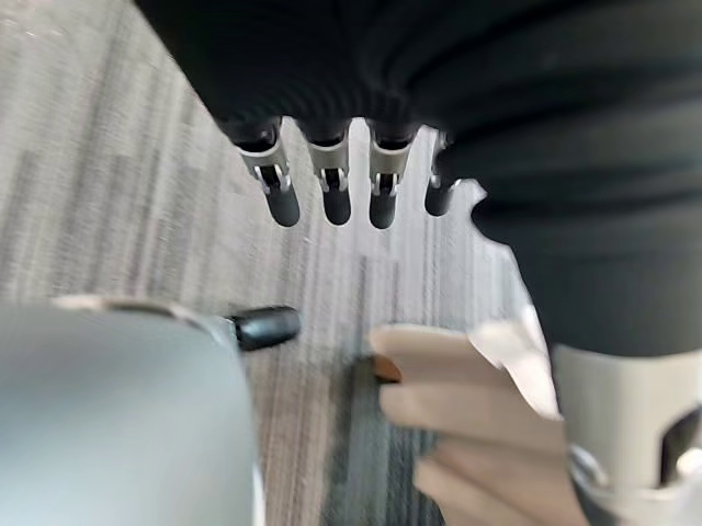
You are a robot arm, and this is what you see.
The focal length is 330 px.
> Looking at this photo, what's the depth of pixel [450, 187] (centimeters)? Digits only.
16.1
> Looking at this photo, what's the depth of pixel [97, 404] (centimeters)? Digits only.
12.4
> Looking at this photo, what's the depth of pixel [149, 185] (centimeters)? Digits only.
53.7
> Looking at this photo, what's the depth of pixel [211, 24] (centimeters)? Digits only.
6.3
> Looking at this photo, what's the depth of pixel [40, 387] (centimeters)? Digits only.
12.0
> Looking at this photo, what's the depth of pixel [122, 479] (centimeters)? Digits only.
11.3
